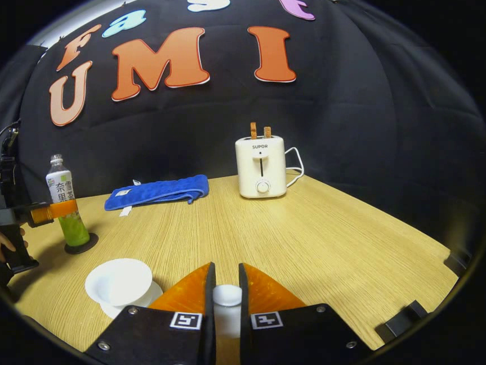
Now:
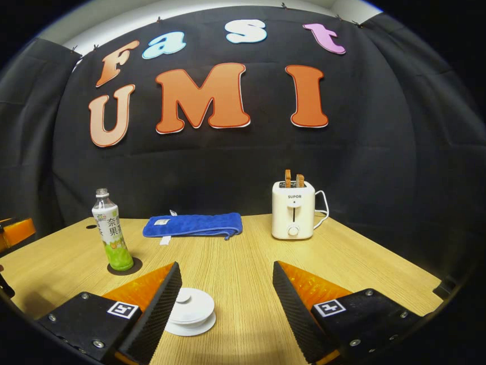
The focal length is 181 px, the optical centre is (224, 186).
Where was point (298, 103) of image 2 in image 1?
[262, 59]
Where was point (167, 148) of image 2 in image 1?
[124, 115]
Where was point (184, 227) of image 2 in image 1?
[145, 194]
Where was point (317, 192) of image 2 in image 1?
[290, 148]
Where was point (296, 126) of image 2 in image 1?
[261, 80]
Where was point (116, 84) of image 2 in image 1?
[75, 64]
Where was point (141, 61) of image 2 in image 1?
[100, 40]
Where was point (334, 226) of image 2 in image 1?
[311, 183]
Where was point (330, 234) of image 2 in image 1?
[307, 191]
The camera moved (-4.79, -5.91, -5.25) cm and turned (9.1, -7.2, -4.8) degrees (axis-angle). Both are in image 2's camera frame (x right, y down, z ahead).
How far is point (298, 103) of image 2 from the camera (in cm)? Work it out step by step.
Same point in image 1: (262, 59)
Lens distortion: too large to triangulate
Estimated depth ≈ 62.5 cm
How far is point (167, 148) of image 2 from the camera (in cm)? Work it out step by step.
Same point in image 1: (124, 115)
Lens distortion: too large to triangulate
Estimated depth ≈ 70.7 cm
